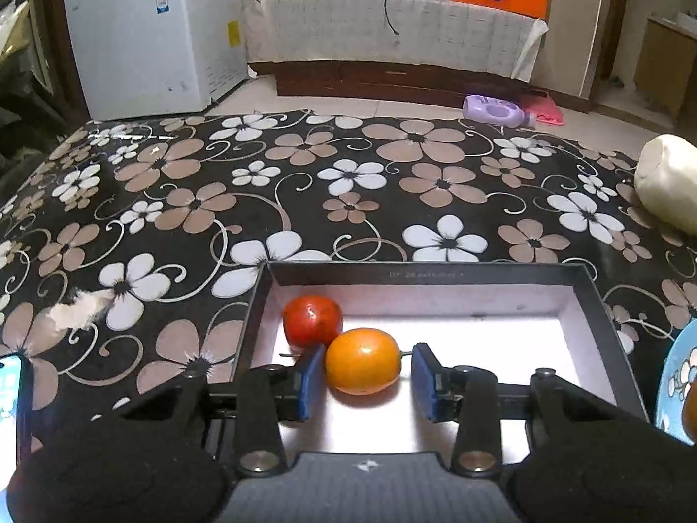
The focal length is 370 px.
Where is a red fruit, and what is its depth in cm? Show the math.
Position in the image: (311, 320)
Edges: (283, 324), (343, 317)
Size in the image = √((343 − 283)² + (324 − 317)²) = 60 px
Real size ≈ 2.9 cm
Distance from the camera = focal length × real size ÷ size in the image = 370 × 2.9 ÷ 60 = 17.9 cm
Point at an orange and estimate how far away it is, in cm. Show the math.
Position in the image: (363, 360)
Edges: (363, 328), (363, 395)
Size in the image = 395 − 328 = 67 px
Real size ≈ 2.9 cm
Distance from the camera = focal length × real size ÷ size in the image = 370 × 2.9 ÷ 67 = 16.0 cm
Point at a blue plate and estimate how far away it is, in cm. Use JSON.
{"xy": [675, 388], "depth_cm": 15.4}
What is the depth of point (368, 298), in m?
0.195
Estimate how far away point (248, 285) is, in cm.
22.5
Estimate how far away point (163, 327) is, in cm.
19.9
